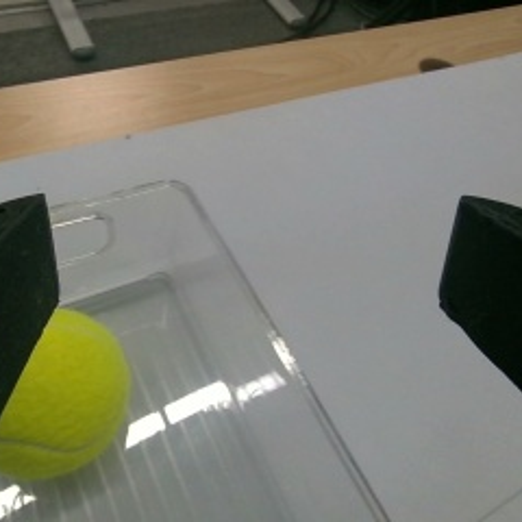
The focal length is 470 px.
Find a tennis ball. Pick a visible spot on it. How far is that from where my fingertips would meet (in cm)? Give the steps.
Where the fingertips would meet: pixel (240, 240), depth ≈ 10.8 cm
Tennis ball: pixel (61, 418), depth ≈ 17.0 cm
Ahead = object depth − fingertip depth = 17.0 − 10.8 = 6.2 cm
Right of the fingertips ≈ -6.1 cm
Down from the fingertips ≈ 6.1 cm
Distance = √(ahead² + right² + down²) = √(6.2² + (-6.1)² + 6.1²) = 10.6 cm
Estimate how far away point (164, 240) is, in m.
0.253
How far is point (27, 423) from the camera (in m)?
0.165
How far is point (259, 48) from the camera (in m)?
0.464
